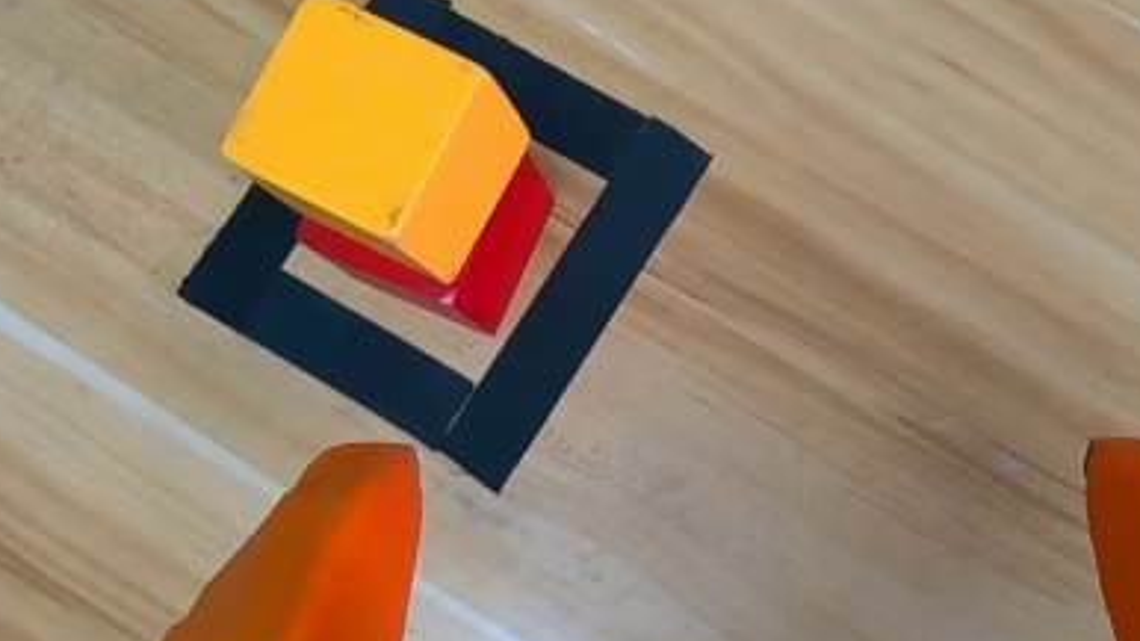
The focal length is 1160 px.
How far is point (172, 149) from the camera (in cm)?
30.8
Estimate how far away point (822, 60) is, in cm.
30.1
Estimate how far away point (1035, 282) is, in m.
0.29
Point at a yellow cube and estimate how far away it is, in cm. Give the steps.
Pixel: (385, 134)
Endpoints: (266, 71), (500, 197)
Size in the image = sqrt((500 - 266)**2 + (197 - 71)**2) = 266 px
Actual size ~ 5.2 cm
Distance from the camera = focal length * actual size / size in the image = 1160 * 5.2 / 266 = 22.7 cm
